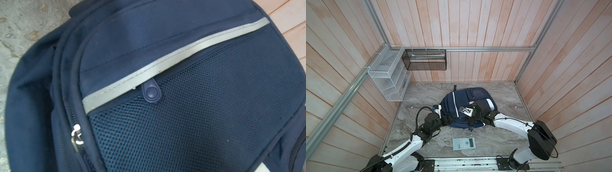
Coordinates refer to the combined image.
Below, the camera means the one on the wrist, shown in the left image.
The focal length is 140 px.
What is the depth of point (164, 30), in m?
0.123
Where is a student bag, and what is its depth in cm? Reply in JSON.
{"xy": [189, 130], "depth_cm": 10.7}
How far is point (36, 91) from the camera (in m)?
0.107
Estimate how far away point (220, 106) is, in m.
0.123
